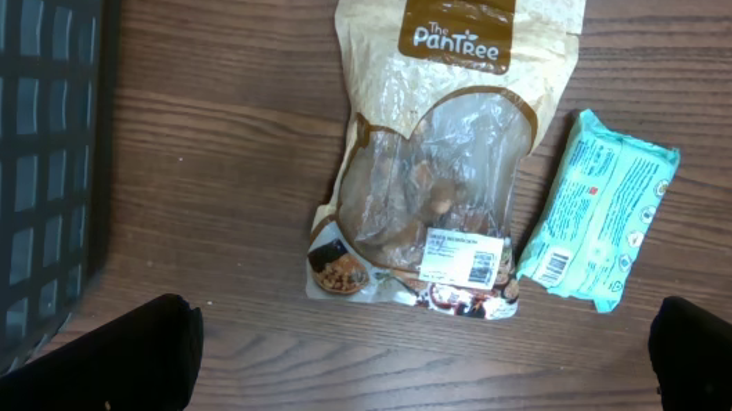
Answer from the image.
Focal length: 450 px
- If a cloth is pulled across the picture starting from the left edge, which gets covered first: the teal packet seen at x=617, y=169 or the beige Pantree snack pouch?
= the beige Pantree snack pouch
- In the horizontal range covered by the teal packet seen at x=617, y=169 and the beige Pantree snack pouch, is the beige Pantree snack pouch at the right or left end?
= left
